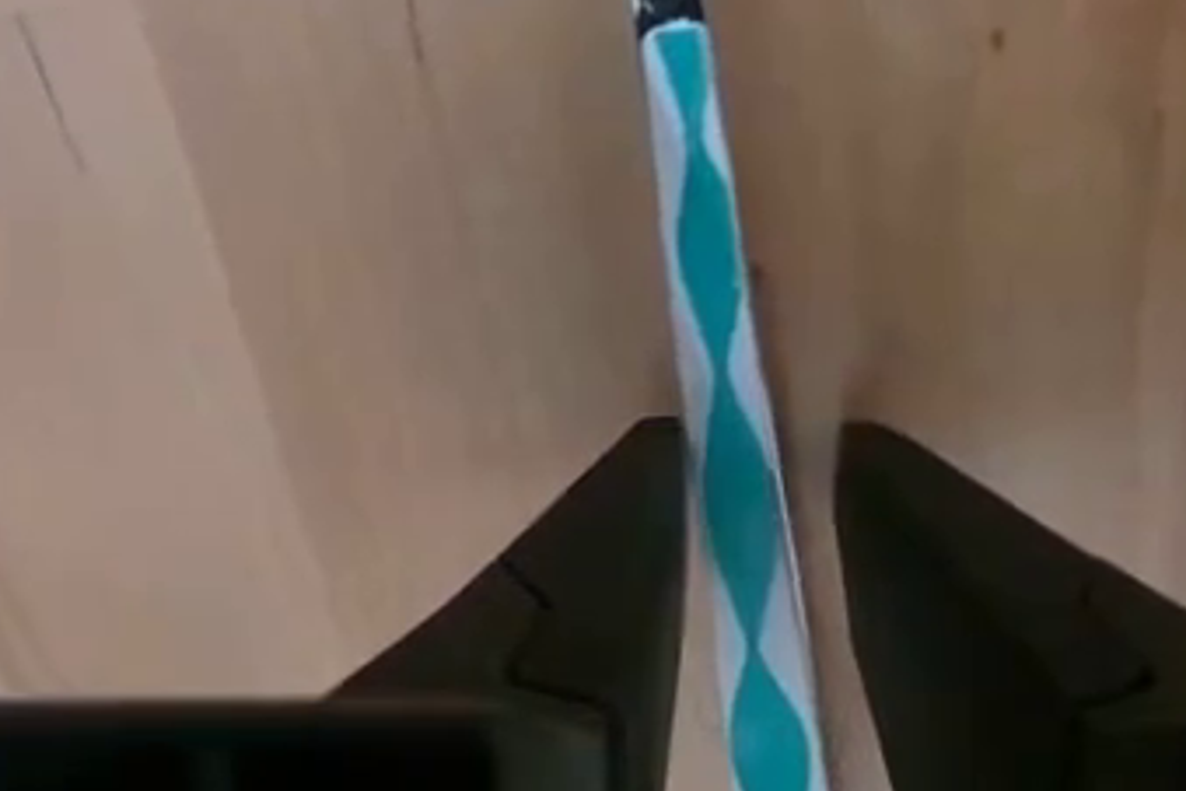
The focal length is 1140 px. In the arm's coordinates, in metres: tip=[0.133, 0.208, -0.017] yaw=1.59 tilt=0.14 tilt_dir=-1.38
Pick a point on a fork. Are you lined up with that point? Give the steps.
Fork: pixel (687, 155)
Spot straight below the gripper: (778, 460)
Gap right in the image ≈ -0.008 m
Gap up in the image ≈ 0.030 m
Image right, in the arm's axes = (cos(yaw), sin(yaw)) = (cos(1.59), sin(1.59)) = (-0.019, 1.000)
Image up, in the arm's axes = (-sin(yaw), cos(yaw)) = (-1.000, -0.019)
Move = gap right × image right + gap up × image up = -0.008 × (-0.019, 1.000) + 0.030 × (-1.000, -0.019) = (-0.030, -0.009) m
Target = tip + move = (0.133, 0.208) + (-0.030, -0.009) = (0.103, 0.199) m
Length of the move = √((-0.030)² + (-0.009)²) = 0.031 m
Lined up (within 0.02 m)? 0.031 ≥ 0.02, so no
